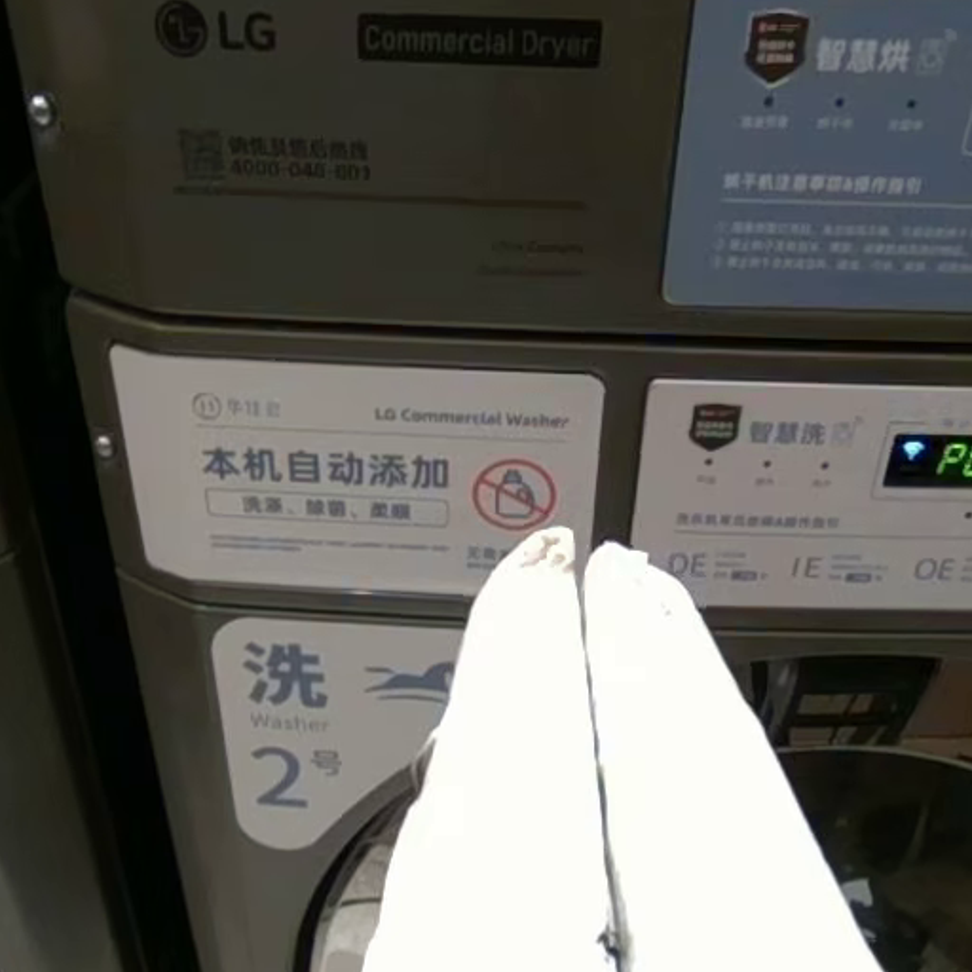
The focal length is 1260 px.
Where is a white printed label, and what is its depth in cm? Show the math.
Pixel: (333, 477)
Opposite edges: (129, 463), (593, 490)
Span in the image = sqrt((593 - 129)^2 + (490 - 463)^2) = 465 px
True span ≈ 18.7 cm
Distance = focal length * true span / span in the image = 1260 * 18.7 / 465 = 50.7 cm
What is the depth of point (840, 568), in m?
0.520
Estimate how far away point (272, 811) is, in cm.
63.0
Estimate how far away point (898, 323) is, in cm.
45.0
